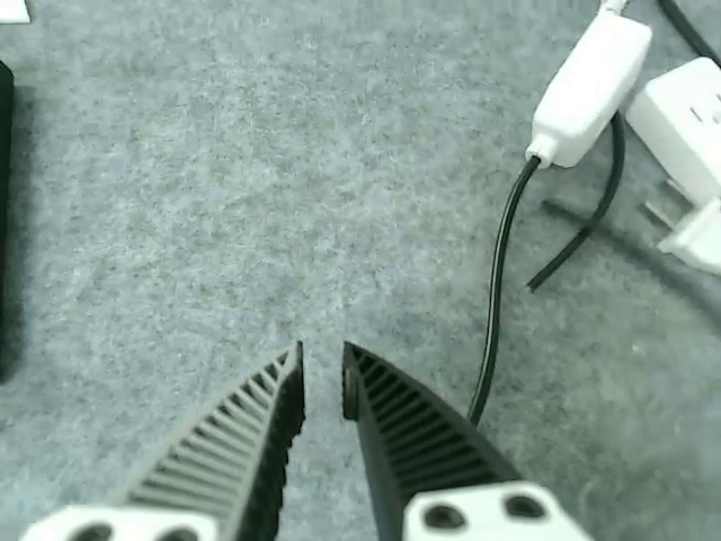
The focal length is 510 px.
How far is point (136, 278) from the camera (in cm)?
18.4
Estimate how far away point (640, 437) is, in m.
0.159
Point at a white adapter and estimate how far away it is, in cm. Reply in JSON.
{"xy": [587, 92], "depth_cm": 16.7}
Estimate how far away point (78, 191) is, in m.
0.198
